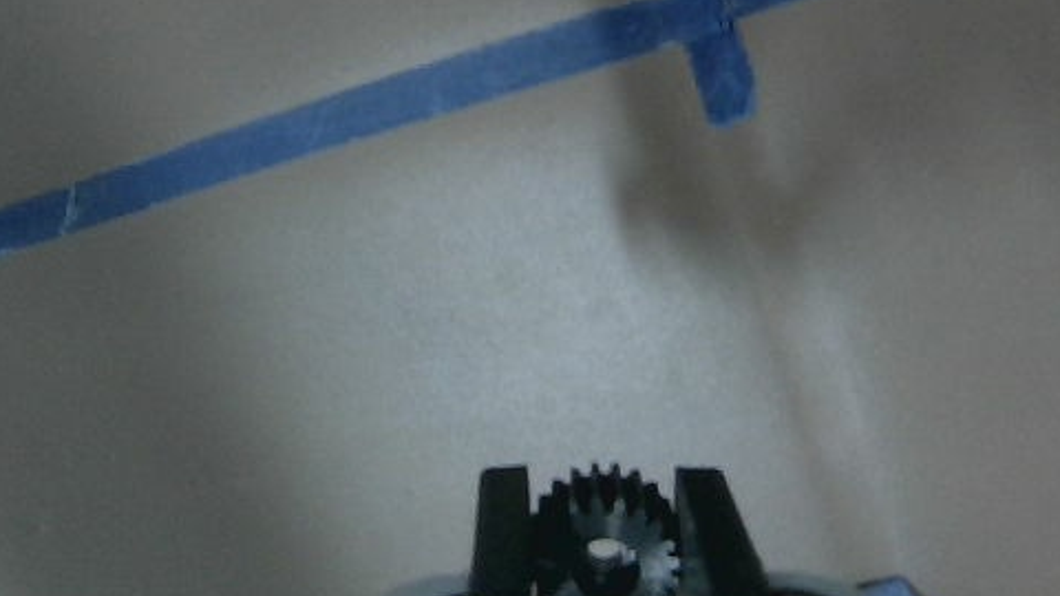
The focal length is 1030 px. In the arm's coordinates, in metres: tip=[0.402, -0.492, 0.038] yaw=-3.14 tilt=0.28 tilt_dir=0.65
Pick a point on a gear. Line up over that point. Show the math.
Gear: pixel (606, 528)
Going straight down, the gripper lands at: (601, 532)
Error right in the image ≈ 0.003 m
Error up in the image ≈ 0.011 m
Image right, in the arm's axes = (cos(yaw), sin(yaw)) = (cos(-3.14), sin(-3.14)) = (-1.000, -0.002)
Image up, in the arm's axes = (-sin(yaw), cos(yaw)) = (0.002, -1.000)
Move = error right · image right + error up · image up = 0.003 · (-1.000, -0.002) + 0.011 · (0.002, -1.000) = (-0.003, -0.011) m
New position = tip + move = (0.402, -0.492) + (-0.003, -0.011) = (0.399, -0.503) m
Distance to move = √((-0.003)² + (-0.011)²) = 0.011 m
Lined up before moving (within 0.02 m)? 0.011 < 0.02, so yes
